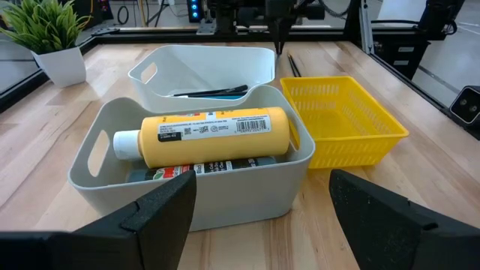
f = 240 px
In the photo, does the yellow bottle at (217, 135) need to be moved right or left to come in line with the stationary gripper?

right

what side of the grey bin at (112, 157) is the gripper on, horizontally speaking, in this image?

right

